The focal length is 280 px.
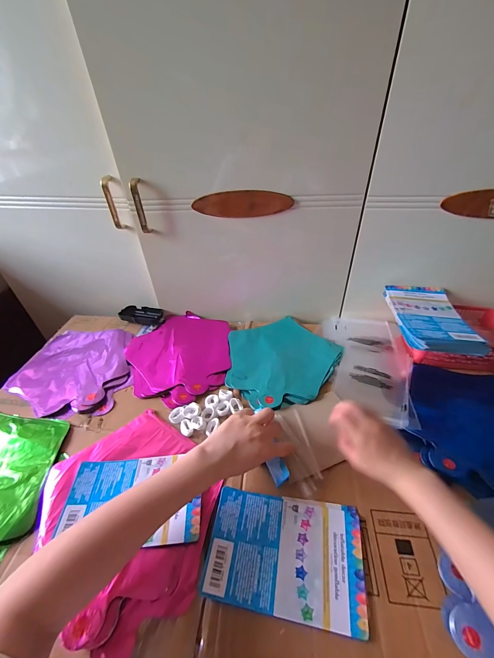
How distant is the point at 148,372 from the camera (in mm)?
580

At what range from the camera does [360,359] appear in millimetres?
583

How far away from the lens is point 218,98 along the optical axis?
577 millimetres

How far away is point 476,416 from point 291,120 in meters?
0.71

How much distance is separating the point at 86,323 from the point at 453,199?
85.9 centimetres

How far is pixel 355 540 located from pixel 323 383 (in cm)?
25.0

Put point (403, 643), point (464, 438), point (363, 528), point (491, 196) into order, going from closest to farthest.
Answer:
point (403, 643), point (363, 528), point (464, 438), point (491, 196)

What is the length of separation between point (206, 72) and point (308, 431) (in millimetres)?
696

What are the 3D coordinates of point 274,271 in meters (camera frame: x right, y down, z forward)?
(0.070, -0.147, 0.714)

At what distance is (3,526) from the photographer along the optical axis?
0.38 m

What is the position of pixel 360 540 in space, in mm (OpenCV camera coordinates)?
(141, 264, 349)

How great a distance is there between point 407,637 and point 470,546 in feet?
0.39

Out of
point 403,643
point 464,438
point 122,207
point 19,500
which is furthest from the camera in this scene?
point 122,207

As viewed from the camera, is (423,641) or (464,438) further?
(464,438)

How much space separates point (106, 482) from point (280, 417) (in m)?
0.28

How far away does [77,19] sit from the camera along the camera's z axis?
41.5cm

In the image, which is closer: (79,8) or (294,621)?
(294,621)

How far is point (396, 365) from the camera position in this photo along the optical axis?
567 mm

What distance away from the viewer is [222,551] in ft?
1.14

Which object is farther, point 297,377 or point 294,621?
point 297,377

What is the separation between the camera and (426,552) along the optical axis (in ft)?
1.12

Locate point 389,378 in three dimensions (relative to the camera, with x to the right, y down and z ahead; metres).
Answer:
(0.277, 0.095, 0.543)

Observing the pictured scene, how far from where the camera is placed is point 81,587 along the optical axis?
258 mm
